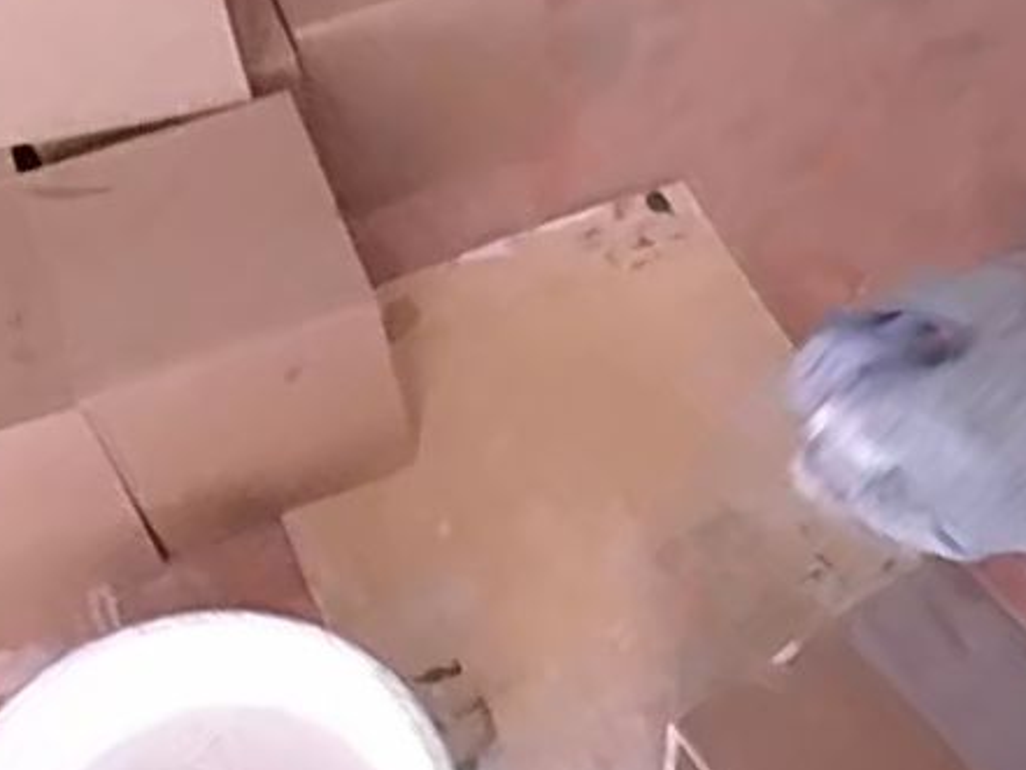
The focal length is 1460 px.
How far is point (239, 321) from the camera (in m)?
0.512
